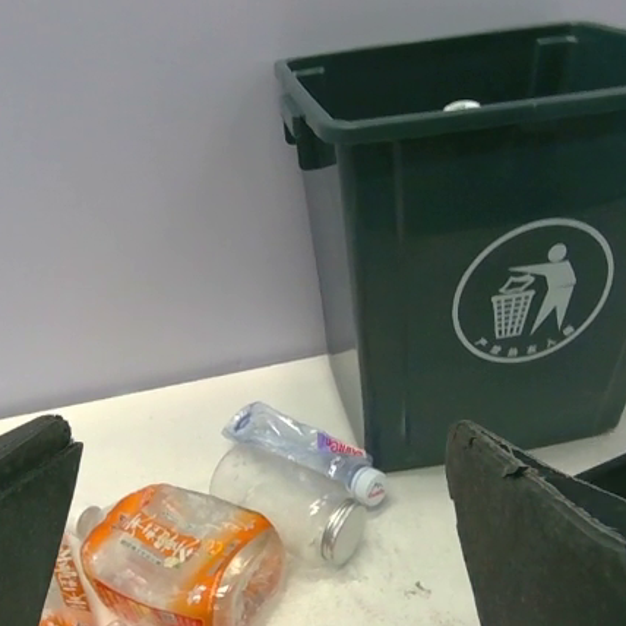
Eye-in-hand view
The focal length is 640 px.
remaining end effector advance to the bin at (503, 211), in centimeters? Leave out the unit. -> 28.3
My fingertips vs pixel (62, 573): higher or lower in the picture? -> higher
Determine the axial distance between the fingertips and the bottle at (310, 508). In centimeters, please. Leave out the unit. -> 14.9
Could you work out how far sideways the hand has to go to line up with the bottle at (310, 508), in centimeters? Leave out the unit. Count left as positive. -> -2.9
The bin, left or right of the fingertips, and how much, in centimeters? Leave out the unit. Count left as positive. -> -16.0
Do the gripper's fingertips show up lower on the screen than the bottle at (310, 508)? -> no
